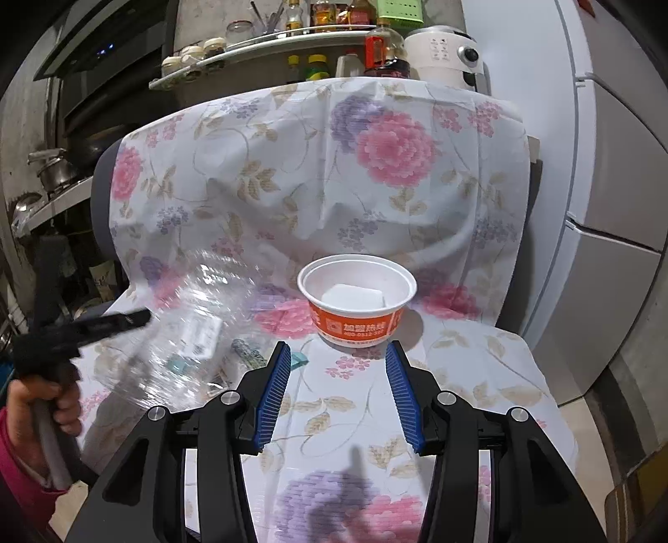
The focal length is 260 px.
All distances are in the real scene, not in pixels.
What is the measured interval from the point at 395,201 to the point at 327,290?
153mm

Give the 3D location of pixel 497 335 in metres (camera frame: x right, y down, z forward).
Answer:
(0.227, 0.071, 0.307)

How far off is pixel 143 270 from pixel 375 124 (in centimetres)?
49.8

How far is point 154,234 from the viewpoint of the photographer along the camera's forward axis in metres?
0.368

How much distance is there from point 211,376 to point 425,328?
0.940 ft

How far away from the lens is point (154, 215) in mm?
353

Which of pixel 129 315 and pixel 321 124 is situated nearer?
pixel 129 315

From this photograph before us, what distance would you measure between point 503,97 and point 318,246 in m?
0.608

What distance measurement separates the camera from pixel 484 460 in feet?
0.531

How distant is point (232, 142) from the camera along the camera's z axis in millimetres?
311

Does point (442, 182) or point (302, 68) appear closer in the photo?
point (442, 182)

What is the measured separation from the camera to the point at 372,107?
29.8 centimetres

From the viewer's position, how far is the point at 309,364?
0.953ft

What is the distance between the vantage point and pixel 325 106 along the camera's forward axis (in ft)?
0.989

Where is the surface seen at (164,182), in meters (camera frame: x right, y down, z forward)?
(-0.287, -0.170, 0.334)

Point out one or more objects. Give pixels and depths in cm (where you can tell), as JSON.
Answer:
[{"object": "grey fridge", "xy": [617, 166]}, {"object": "dark crumpled wrapper", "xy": [248, 351], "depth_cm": 30.2}, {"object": "floral cloth", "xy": [375, 176], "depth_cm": 32.2}, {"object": "white appliance", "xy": [446, 50]}, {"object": "small teal packet", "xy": [299, 360], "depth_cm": 29.5}, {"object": "orange-and-white paper bowl", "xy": [357, 299], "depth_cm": 35.0}]

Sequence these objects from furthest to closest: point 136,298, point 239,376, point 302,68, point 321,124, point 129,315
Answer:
1. point 302,68
2. point 136,298
3. point 321,124
4. point 239,376
5. point 129,315

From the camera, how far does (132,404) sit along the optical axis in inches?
8.19
